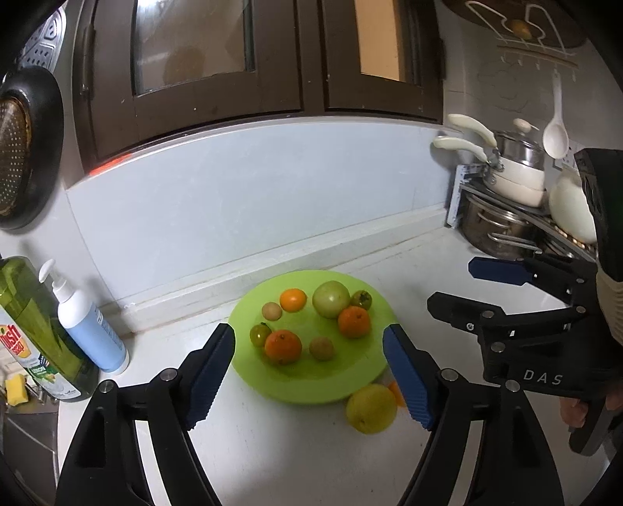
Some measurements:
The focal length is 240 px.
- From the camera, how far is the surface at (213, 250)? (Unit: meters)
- 0.323 m, roughly.
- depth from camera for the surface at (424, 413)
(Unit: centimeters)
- About 6.1 cm from the camera.
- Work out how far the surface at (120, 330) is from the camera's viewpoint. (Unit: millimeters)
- The camera is 285 mm from the surface at (120, 330).
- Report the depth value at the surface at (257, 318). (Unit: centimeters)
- Close to 31.5 cm.
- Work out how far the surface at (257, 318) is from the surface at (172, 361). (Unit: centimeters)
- Roughly 13.7 cm.
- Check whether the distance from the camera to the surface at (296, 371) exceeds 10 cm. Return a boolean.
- true
